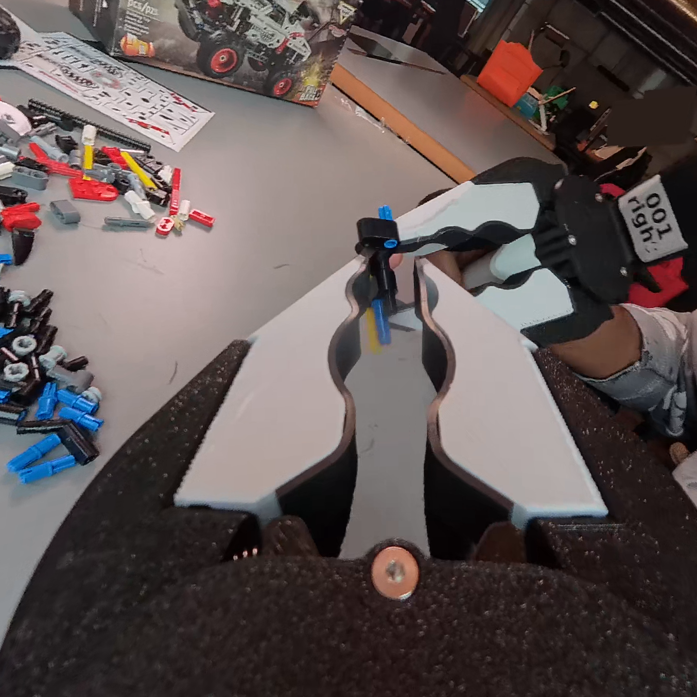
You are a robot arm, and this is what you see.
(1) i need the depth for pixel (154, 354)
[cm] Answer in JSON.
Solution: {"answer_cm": 22.3}
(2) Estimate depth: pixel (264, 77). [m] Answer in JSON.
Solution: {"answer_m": 0.477}
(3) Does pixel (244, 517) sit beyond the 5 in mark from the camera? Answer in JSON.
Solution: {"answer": false}
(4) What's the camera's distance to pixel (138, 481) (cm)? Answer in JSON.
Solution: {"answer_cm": 7.3}
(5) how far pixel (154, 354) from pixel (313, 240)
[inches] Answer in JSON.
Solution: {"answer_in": 6.9}
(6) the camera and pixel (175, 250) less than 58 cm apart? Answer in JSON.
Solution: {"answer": true}
